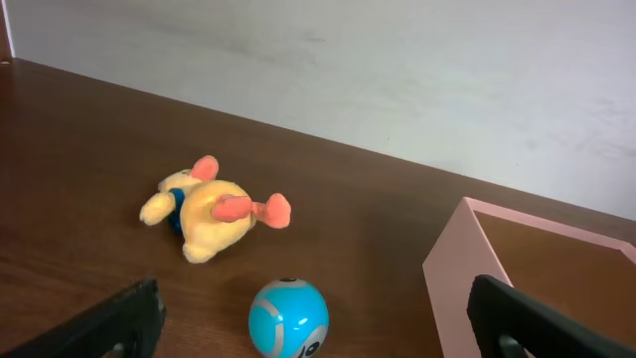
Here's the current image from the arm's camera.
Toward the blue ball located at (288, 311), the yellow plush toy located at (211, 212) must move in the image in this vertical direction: down.
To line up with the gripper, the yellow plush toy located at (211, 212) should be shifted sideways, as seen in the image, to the right.
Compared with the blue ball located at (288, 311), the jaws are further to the right in the image.
